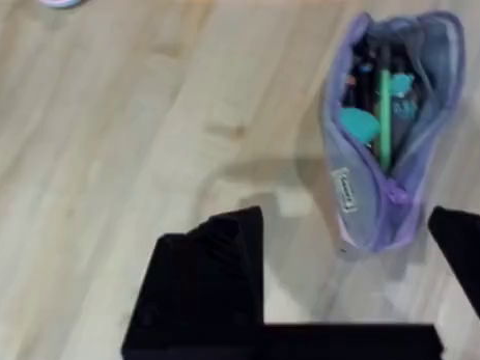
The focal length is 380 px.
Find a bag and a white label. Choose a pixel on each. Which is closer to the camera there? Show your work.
Bag: pixel (379, 196), depth ≈ 30.6 cm
White label: pixel (340, 174), depth ≈ 34.6 cm
Depths: 30.6 < 34.6
Answer: bag
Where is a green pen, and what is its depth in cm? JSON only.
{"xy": [384, 89], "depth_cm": 35.5}
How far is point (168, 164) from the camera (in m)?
0.413
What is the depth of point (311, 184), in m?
0.398
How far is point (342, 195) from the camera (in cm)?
35.2
